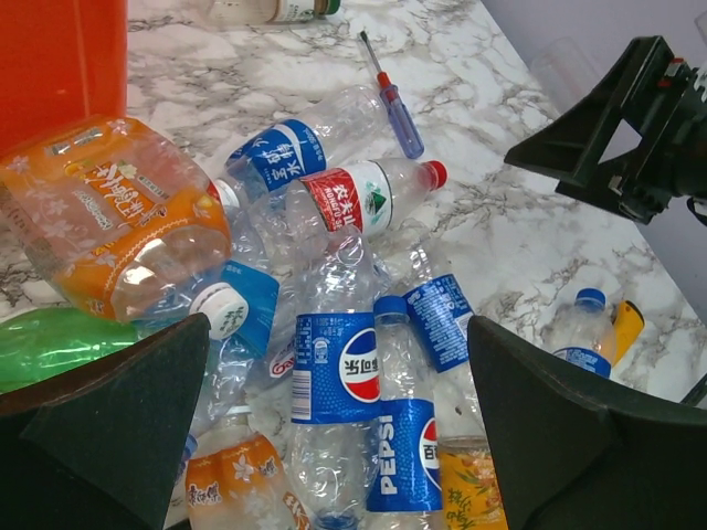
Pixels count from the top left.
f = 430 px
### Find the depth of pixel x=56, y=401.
7.7 cm

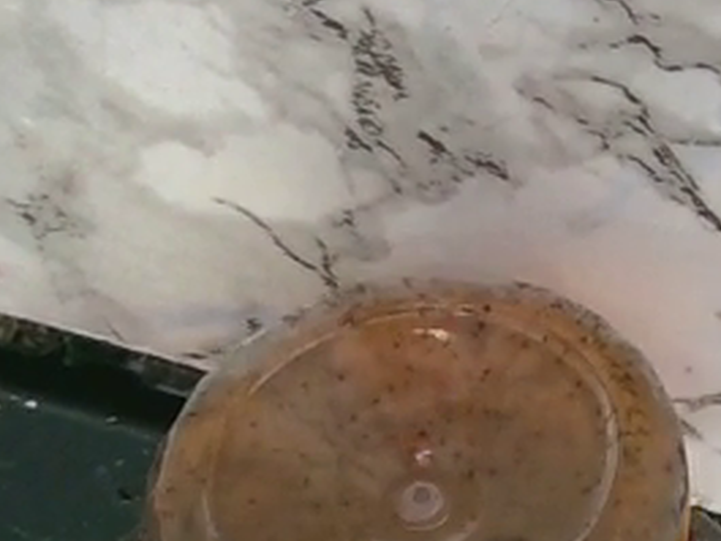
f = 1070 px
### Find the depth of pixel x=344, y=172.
14.3 cm

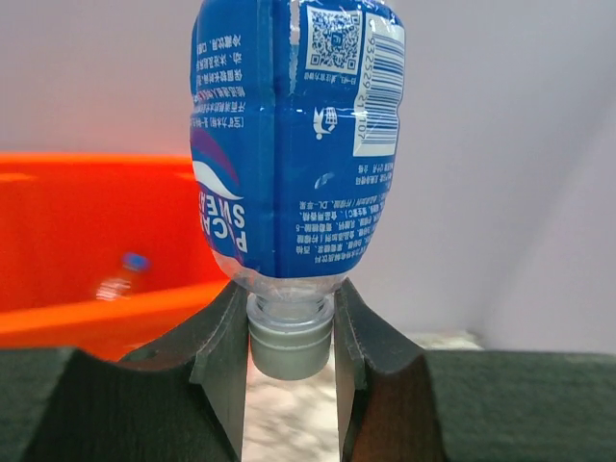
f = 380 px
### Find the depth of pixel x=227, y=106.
9.0 cm

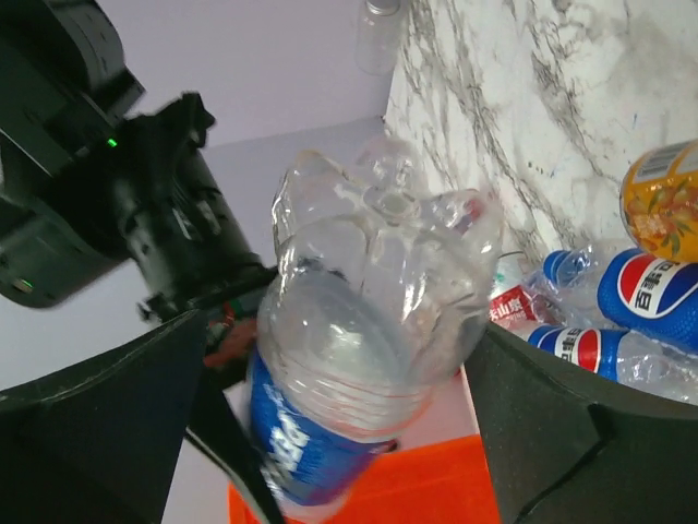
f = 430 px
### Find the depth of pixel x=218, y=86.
77.6 cm

